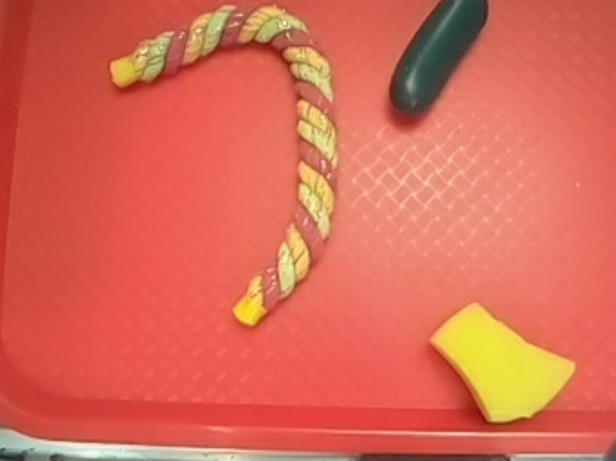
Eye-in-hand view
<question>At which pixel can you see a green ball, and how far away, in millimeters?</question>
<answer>Green ball not found</answer>
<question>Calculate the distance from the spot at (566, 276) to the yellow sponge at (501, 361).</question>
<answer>62mm</answer>
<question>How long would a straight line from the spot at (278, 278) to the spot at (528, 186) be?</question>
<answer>129mm</answer>
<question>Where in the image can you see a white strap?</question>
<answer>Not in frame</answer>
